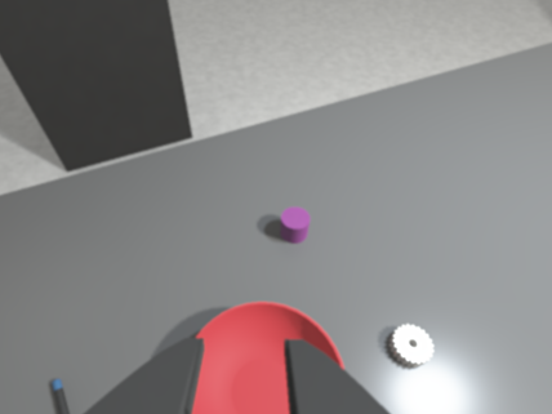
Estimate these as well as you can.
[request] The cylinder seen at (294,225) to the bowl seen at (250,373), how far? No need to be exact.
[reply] Around 8 inches.
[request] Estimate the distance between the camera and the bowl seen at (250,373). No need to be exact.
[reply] The depth is 16 inches.
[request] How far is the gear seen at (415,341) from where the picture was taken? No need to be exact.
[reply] Estimated at 17 inches.
